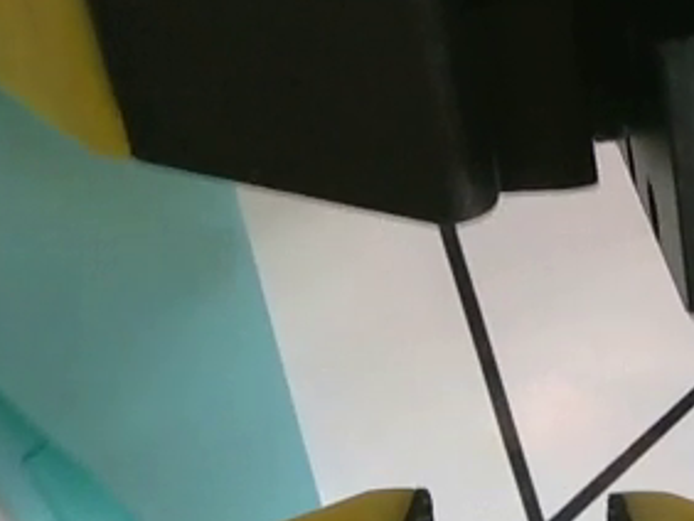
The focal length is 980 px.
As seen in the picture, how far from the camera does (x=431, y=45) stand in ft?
0.28

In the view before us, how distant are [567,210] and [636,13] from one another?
4.54 inches

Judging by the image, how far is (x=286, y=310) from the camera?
153 millimetres

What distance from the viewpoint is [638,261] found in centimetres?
20.7

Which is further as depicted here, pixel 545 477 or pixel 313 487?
pixel 545 477

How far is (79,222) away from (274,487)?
0.161 ft

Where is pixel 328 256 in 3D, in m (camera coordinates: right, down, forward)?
(-0.003, -0.001, 0.158)

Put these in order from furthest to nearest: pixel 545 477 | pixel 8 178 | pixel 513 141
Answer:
pixel 545 477 → pixel 8 178 → pixel 513 141

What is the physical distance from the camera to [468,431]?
0.576 ft

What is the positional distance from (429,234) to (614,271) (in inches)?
2.10

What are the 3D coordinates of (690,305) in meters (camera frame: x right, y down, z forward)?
(0.027, 0.004, 0.075)

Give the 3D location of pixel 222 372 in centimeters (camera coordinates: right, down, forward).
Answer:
(-1.7, 1.6, 14.7)

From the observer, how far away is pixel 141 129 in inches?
3.89

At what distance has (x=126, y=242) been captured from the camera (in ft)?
0.45

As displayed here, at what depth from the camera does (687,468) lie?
21.7 centimetres

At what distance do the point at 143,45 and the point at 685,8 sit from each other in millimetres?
51

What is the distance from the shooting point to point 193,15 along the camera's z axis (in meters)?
0.09

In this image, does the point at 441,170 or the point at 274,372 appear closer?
the point at 441,170

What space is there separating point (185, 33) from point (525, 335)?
111mm

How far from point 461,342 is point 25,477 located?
2.97 inches

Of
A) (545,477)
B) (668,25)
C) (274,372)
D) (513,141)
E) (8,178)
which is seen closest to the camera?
(668,25)

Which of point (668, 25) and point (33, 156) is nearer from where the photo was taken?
point (668, 25)

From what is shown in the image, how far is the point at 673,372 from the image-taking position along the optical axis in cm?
21.5
